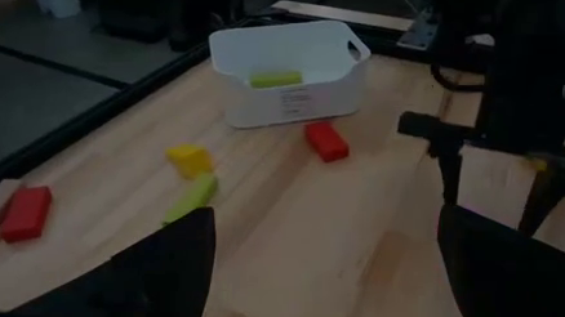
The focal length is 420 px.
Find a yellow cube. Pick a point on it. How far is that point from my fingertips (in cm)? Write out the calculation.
Where the fingertips would meet: at (330, 229), depth ≈ 11.0 cm
Yellow cube: at (190, 157), depth ≈ 45.9 cm
Ahead = object depth - fingertip depth = 45.9 - 11.0 = 34.9 cm
Right of the fingertips ≈ -12.1 cm
Down from the fingertips ≈ -1.7 cm
Straight-line distance = √(ahead² + right² + down²) = √(34.9² + (-12.1)² + (-1.7)²) = 37.0 cm
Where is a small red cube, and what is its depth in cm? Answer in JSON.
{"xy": [26, 215], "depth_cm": 39.7}
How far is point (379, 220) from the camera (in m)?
0.41
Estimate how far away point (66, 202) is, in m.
0.43
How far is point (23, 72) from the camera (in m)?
2.63
